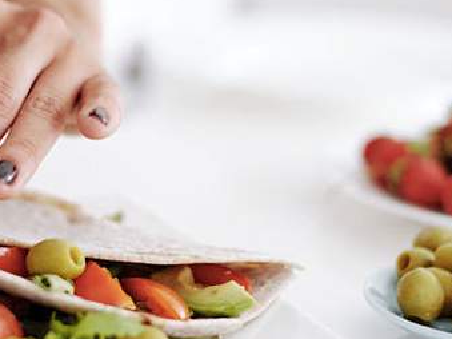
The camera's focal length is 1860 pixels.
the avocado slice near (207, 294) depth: 71.7cm.
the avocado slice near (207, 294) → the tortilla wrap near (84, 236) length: 8.6cm.
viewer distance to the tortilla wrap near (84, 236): 78.4cm.
